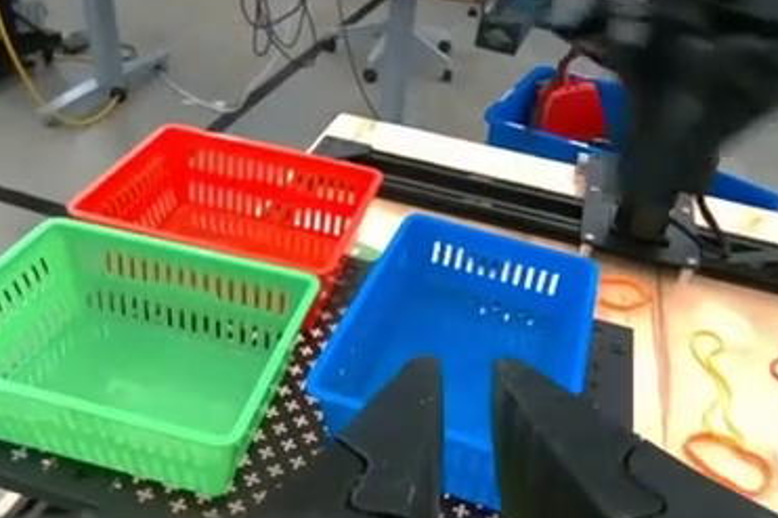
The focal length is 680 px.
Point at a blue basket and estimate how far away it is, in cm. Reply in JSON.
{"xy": [472, 298], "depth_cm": 41.2}
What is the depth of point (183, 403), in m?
0.341
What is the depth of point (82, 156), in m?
2.334
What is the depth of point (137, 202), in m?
0.422
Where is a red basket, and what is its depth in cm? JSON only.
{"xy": [225, 193], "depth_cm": 46.1}
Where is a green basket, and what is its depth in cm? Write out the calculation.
Position in the image: (99, 353)
Edges: (68, 456), (127, 233)
Span in pixels = √((127 - 68)² + (456 - 233)²) = 231 px
Physical span ≈ 11.6 cm
Distance = focal length × physical span / span in pixels = 680 × 11.6 / 231 = 34.1 cm
